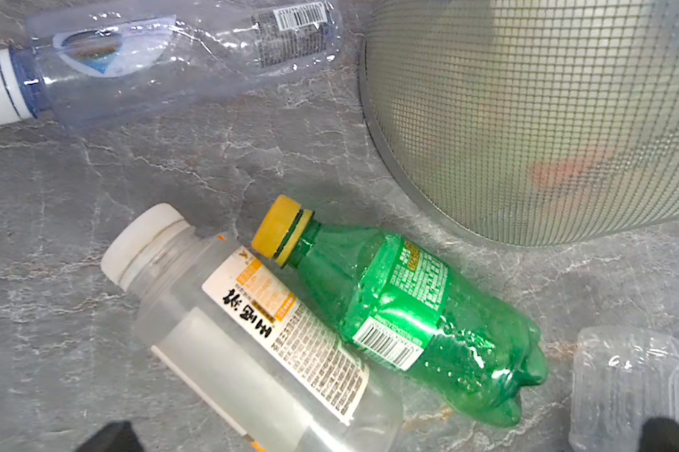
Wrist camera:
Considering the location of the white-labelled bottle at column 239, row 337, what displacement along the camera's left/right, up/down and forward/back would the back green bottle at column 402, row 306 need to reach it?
71 mm to the left, 6 mm down, 25 mm back
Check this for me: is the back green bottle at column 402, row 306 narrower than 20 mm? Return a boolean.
False
